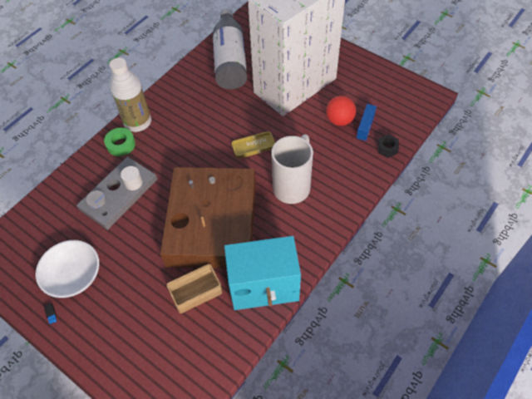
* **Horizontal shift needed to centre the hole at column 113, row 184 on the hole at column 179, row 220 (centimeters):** 17.4 centimetres
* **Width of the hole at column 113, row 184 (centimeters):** 2.6 centimetres
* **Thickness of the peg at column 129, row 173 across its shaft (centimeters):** 3.4 centimetres
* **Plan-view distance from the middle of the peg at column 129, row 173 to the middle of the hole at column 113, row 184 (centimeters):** 3.8 centimetres
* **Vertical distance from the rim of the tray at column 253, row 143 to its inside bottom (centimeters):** 0.8 centimetres
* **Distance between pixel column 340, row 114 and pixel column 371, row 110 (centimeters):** 7.1 centimetres
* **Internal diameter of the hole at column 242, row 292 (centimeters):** 2.7 centimetres
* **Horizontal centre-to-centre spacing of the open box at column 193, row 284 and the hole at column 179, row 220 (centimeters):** 11.8 centimetres
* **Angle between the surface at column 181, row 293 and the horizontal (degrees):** 0 degrees
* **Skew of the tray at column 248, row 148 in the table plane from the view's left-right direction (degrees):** 18 degrees
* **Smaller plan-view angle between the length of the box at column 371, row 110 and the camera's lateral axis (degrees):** 70 degrees
